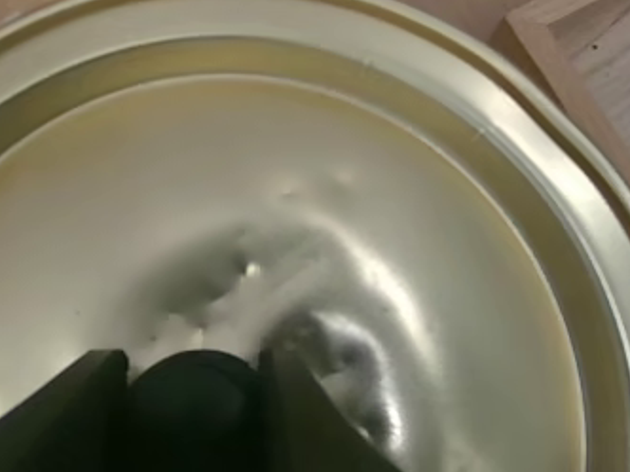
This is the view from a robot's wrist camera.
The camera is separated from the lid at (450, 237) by 0.139 m.
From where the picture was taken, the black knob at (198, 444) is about 0.113 m away.
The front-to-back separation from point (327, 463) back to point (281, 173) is 0.057 m.
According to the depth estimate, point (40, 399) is 0.104 m from the camera.
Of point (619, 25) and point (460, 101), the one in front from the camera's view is point (460, 101).
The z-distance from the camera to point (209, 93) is 0.142 m.
